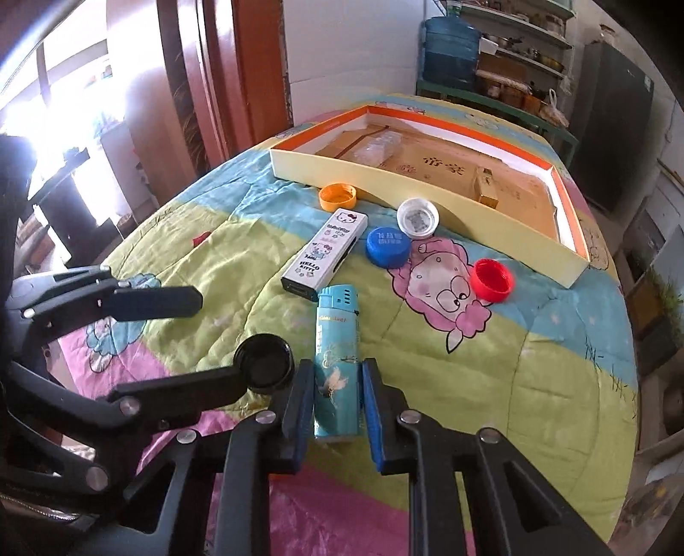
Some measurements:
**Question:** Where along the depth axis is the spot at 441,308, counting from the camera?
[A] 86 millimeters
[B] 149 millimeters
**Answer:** [B] 149 millimeters

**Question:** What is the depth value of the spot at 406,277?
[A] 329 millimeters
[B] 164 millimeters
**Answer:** [B] 164 millimeters

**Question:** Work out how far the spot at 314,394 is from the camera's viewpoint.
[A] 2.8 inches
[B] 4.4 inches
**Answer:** [B] 4.4 inches

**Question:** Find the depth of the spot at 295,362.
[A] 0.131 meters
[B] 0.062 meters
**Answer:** [A] 0.131 meters

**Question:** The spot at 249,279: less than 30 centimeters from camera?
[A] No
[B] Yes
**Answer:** [B] Yes

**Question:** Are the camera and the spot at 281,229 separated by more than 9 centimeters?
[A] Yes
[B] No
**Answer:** [A] Yes

